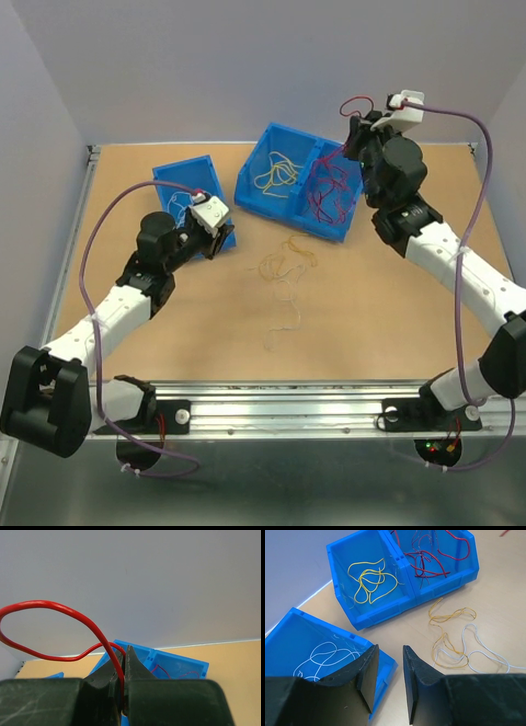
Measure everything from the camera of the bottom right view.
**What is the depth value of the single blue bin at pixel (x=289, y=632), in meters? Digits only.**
0.327

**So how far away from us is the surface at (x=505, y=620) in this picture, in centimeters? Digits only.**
33.3

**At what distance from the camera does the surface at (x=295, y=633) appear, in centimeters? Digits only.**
33.8

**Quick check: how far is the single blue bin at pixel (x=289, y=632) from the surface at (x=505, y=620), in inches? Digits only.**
17.8

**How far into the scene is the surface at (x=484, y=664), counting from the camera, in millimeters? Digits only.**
301

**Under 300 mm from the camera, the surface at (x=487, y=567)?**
no

